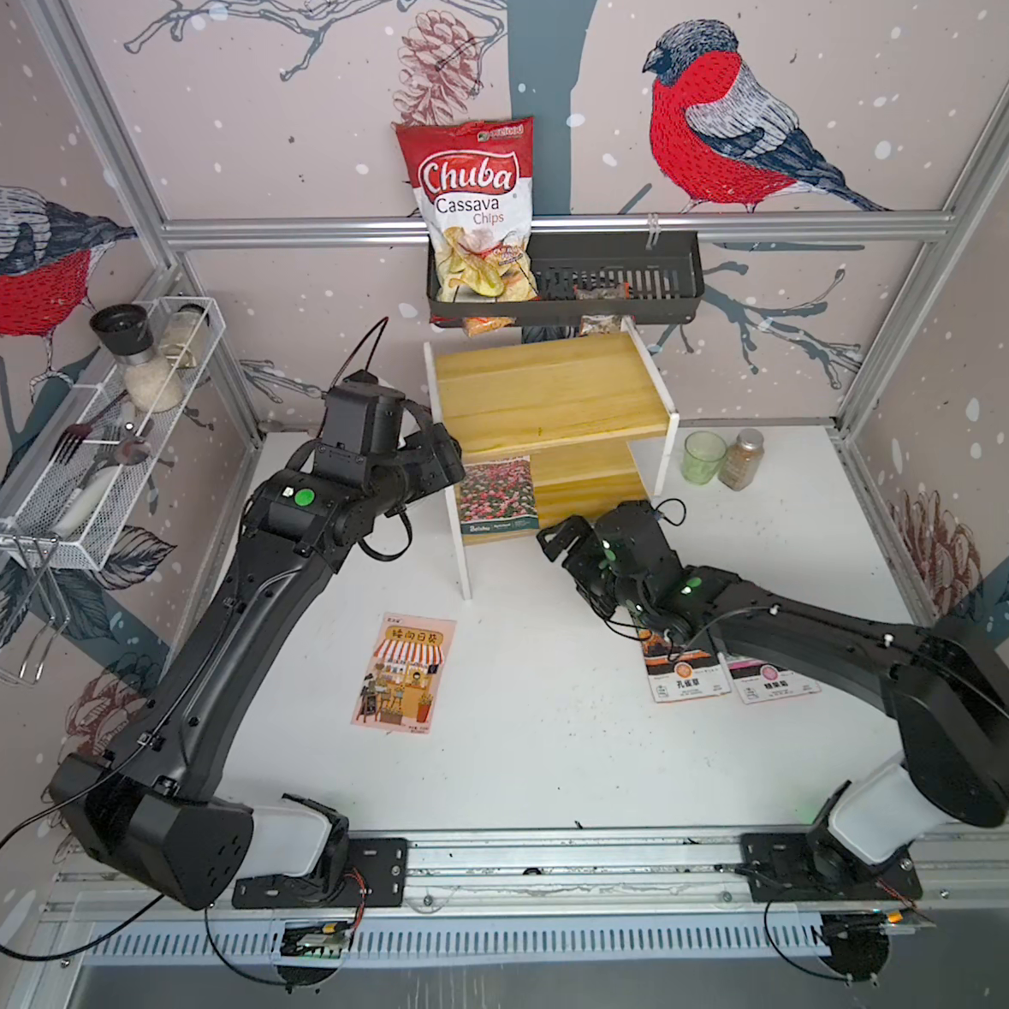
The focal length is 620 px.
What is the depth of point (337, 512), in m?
0.483
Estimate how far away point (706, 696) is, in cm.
88.7
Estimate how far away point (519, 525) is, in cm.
87.8
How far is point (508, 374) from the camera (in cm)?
83.9
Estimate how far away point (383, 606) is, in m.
0.995
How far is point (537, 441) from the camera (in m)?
0.754
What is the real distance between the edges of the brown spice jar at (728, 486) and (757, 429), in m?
0.114
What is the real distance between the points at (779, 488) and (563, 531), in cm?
55.4
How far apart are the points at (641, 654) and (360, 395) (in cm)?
60.8
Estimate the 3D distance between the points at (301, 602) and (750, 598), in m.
0.409
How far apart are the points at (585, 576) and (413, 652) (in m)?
0.323
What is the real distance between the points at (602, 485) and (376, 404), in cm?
47.7
